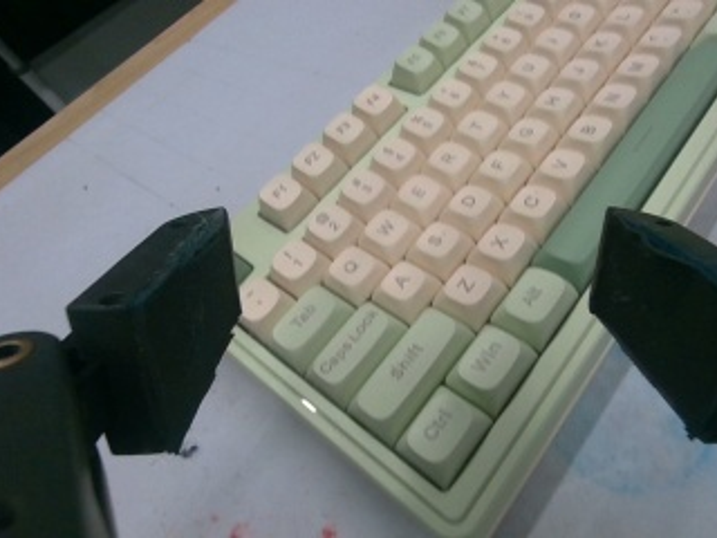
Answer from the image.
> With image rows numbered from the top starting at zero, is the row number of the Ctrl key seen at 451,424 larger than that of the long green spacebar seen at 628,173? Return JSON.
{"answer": "yes"}
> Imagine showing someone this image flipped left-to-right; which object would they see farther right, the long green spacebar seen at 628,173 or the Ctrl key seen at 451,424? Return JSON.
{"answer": "the Ctrl key"}
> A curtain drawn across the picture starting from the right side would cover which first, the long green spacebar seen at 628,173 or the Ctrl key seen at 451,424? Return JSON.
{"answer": "the long green spacebar"}
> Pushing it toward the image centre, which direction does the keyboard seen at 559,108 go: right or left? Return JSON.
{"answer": "left"}
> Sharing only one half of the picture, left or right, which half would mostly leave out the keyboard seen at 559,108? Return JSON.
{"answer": "left"}
